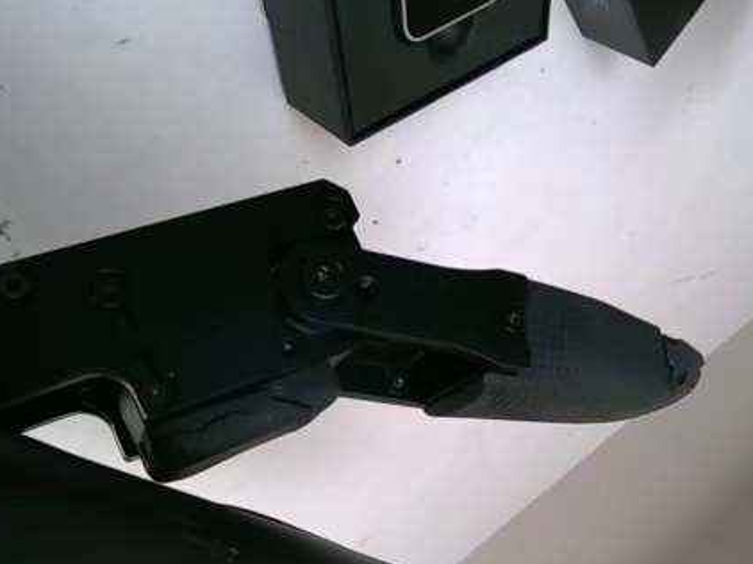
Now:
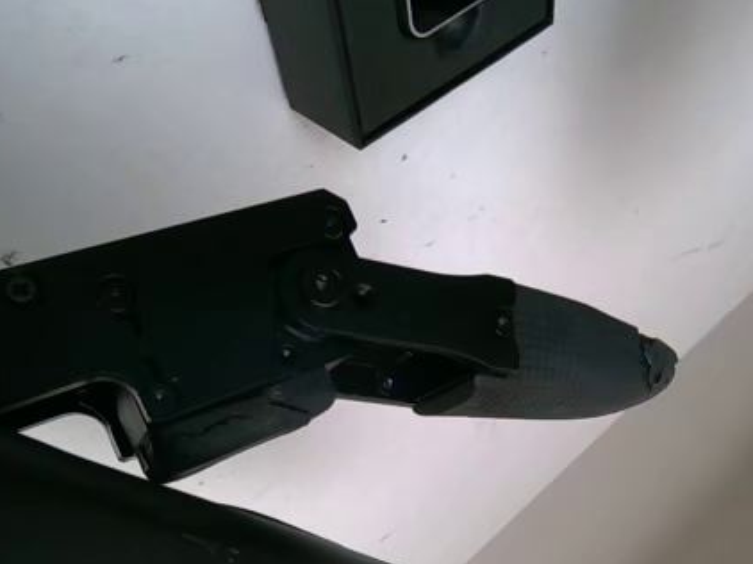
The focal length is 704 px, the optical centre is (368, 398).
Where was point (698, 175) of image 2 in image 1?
[694, 203]
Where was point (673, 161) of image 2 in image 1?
[669, 186]
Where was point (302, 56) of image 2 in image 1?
[300, 52]
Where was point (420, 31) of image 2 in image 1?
[414, 35]
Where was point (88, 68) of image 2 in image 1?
[90, 49]
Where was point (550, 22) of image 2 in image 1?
[544, 38]
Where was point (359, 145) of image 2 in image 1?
[350, 143]
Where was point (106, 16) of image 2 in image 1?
[110, 0]
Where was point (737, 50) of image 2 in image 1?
[737, 83]
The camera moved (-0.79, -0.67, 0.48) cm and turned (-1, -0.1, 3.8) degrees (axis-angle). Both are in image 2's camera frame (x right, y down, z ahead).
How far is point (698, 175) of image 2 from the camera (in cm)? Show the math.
In image 1: (694, 203)
Lens distortion: small
Corrected for the turn = (694, 203) rotated by (1, 0.1, -3.8) degrees = (683, 168)
Disparity in x = 683 - 698 = -15 px
Pixels from centre = 683 - 368 = 315 px
Depth = (focal length * move right - pixels from centre * move ahead) / disparity = (704 * (-0.79) - 315 * 0.48) / (-15) = (-556.16 - 151.2) / (-15) = -707.36 / (-15) = 47.2 cm
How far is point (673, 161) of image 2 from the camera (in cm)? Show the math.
In image 1: (669, 186)
Lens distortion: small
Corrected for the turn = (669, 186) rotated by (1, 0.1, -3.8) degrees = (657, 153)
Disparity in x = 657 - 673 = -16 px
Pixels from centre = 657 - 368 = 289 px
Depth = (focal length * move right - pixels from centre * move ahead) / disparity = (704 * (-0.79) - 289 * 0.48) / (-16) = (-556.16 - 138.72) / (-16) = -694.88 / (-16) = 43.4 cm
